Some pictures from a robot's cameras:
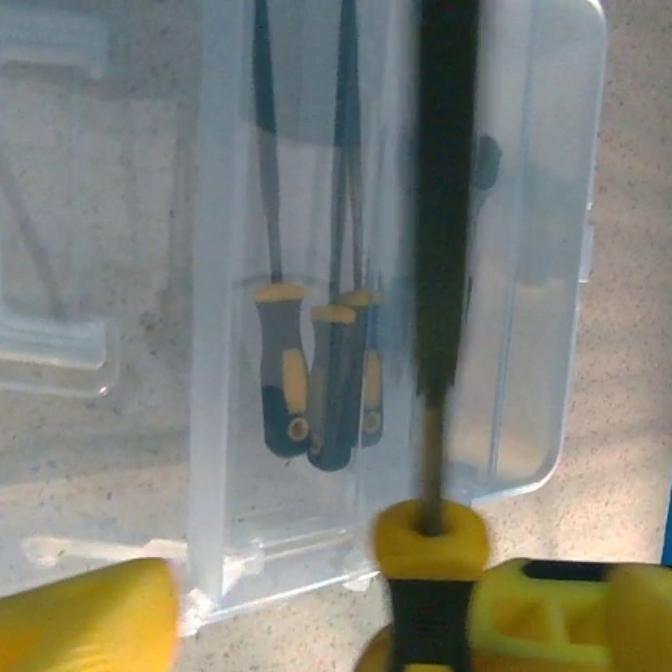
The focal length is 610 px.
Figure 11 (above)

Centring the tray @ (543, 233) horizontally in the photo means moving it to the left.
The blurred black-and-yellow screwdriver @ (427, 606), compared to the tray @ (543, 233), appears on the left side in the image.
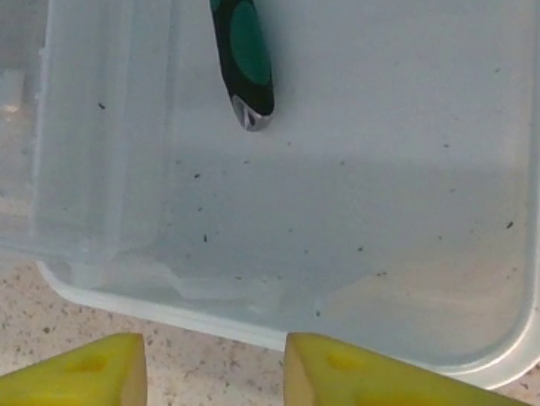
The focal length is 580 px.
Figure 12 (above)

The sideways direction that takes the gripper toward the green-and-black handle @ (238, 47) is right.
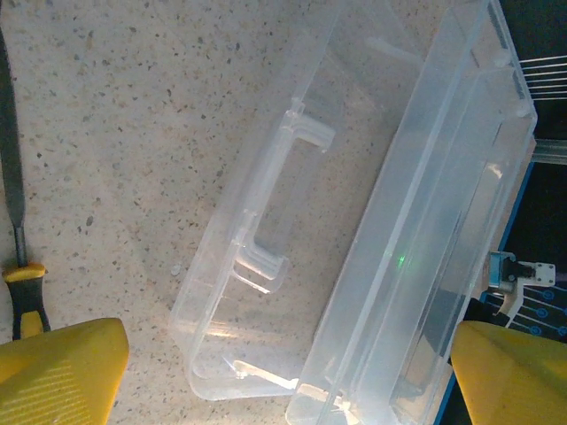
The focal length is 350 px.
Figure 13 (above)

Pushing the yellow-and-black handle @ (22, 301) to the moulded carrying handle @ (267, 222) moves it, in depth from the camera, farther
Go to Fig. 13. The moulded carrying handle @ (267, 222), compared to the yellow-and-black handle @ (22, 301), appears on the right side in the image.
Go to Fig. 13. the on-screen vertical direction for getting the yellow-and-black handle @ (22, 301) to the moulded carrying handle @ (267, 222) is up
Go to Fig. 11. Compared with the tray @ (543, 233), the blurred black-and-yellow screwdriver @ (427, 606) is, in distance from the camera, closer.
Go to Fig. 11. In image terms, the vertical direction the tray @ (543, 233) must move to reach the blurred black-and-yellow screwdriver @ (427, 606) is down.
